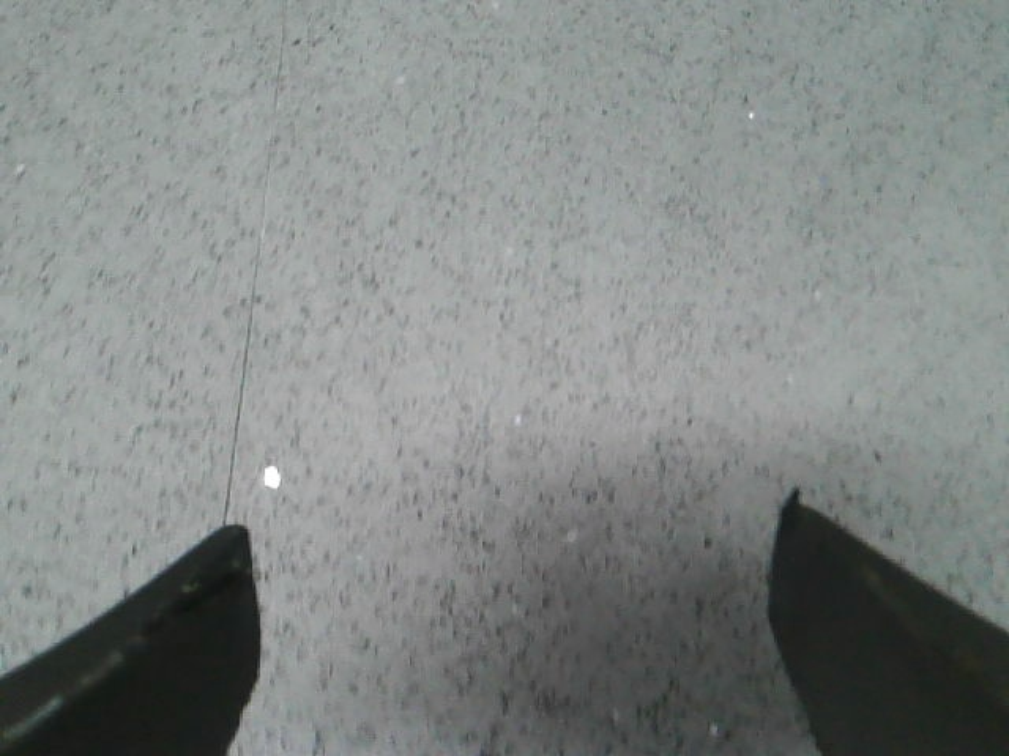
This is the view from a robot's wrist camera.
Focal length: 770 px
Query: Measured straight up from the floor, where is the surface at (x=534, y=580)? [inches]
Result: 0.0
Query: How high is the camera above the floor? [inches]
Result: 9.9
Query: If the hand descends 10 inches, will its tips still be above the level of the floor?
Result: no
